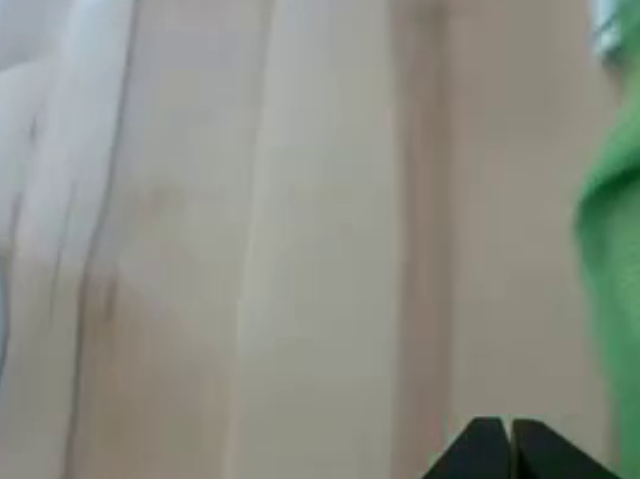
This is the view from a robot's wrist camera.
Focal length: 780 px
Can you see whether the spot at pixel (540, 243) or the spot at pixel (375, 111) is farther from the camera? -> spot at pixel (375, 111)
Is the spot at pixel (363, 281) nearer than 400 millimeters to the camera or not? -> yes
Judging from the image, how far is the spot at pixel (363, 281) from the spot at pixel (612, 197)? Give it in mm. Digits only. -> 58
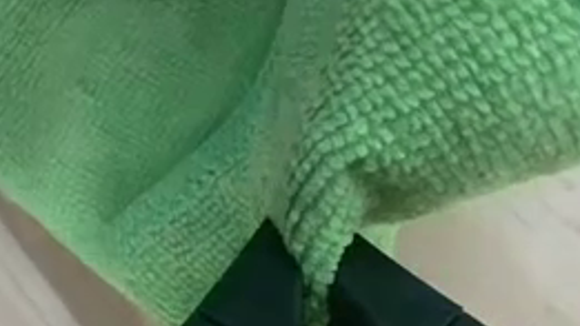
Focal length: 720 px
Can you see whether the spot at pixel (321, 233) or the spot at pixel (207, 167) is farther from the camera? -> spot at pixel (207, 167)
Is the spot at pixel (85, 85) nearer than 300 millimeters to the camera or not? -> yes
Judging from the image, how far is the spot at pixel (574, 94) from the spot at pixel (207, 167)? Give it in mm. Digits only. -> 70
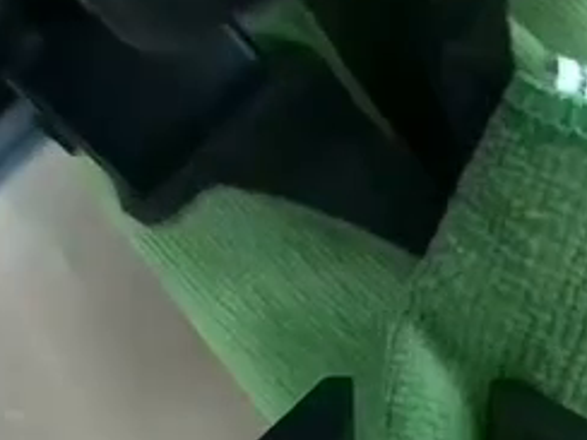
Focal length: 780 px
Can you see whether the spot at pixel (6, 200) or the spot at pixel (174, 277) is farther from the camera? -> spot at pixel (6, 200)
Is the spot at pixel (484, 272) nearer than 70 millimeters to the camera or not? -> no
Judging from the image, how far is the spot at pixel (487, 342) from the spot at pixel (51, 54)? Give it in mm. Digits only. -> 64
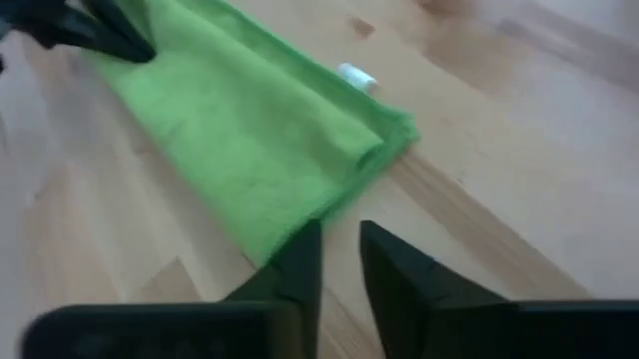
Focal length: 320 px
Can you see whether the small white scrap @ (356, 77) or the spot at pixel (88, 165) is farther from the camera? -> spot at pixel (88, 165)
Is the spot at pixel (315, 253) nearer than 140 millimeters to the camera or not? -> yes
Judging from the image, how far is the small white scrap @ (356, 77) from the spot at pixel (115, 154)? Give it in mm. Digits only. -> 180
